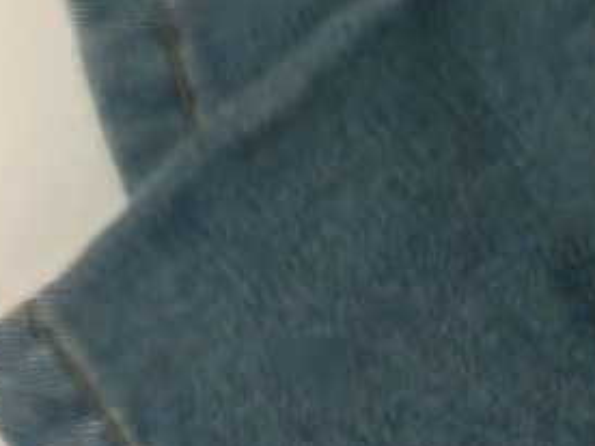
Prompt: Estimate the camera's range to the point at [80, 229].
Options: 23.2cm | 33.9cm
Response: 23.2cm

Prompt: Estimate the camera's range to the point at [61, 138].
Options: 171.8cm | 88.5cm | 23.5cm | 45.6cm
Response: 23.5cm

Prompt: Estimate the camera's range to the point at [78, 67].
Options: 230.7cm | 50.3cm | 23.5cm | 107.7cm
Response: 23.5cm

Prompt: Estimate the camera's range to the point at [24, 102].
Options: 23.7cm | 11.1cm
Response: 23.7cm

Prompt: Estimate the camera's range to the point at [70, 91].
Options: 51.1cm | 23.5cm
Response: 23.5cm

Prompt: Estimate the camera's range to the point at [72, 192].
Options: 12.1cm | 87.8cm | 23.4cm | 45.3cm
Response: 23.4cm

